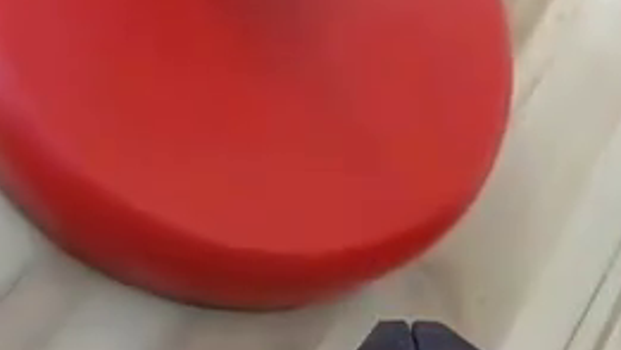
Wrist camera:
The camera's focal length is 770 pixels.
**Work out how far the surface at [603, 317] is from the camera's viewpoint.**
Measured from the camera, the surface at [603, 317] is 24.0 cm away.

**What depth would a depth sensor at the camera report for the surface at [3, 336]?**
The distance from the camera to the surface at [3, 336] comes out to 17.6 cm.

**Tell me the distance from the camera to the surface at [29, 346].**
The estimated depth of the surface at [29, 346] from the camera is 17.7 cm.

